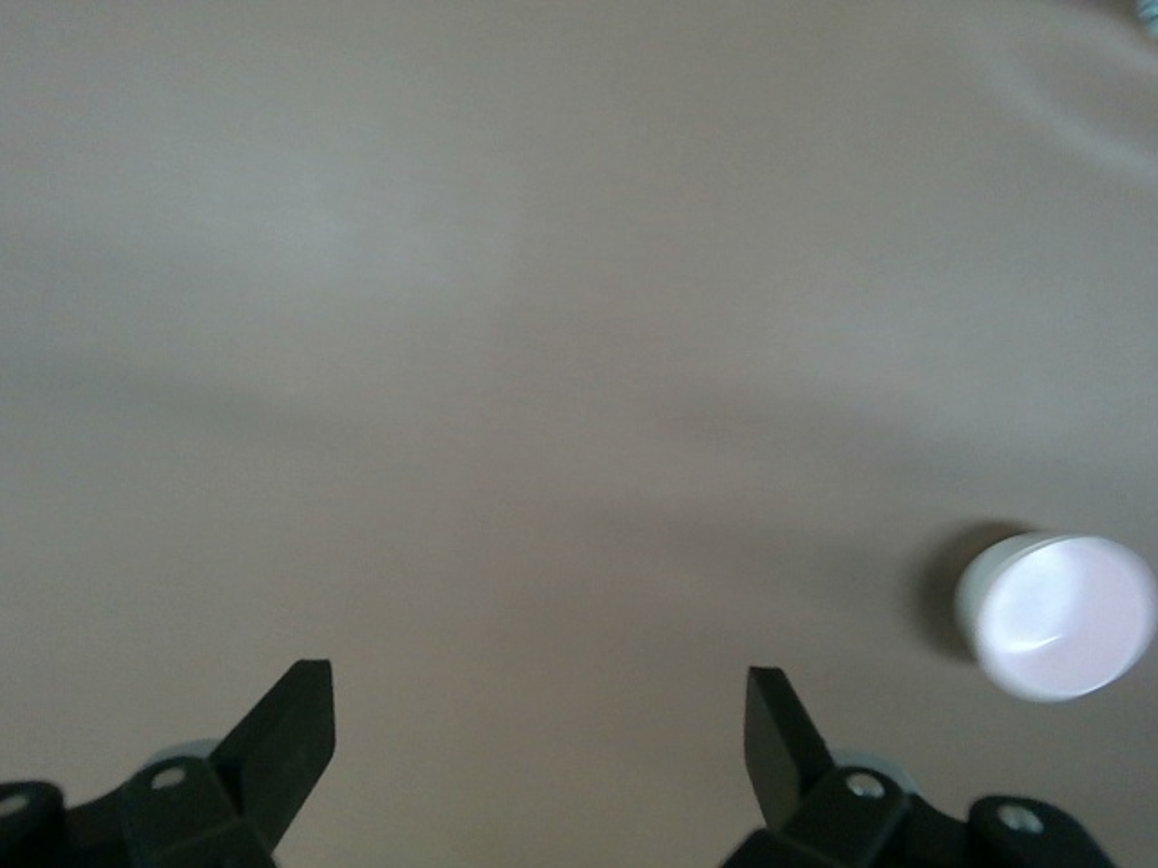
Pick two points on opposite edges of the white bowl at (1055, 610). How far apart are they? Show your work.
True size ≈ 12.1 cm
Edges: (1056, 536), (1056, 700)
Size in the image = 700 − 536 = 164 px
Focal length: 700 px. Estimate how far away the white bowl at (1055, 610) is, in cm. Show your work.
Distance from the camera = focal length × true size ÷ size in the image = 700 × 12.1 ÷ 164 = 51.6 cm
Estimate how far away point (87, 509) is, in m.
0.529
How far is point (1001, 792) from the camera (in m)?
0.559
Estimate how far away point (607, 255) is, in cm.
50.1
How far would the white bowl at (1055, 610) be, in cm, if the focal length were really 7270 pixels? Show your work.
Distance from the camera = focal length × true size ÷ size in the image = 7270 × 12.1 ÷ 164 = 536.4 cm
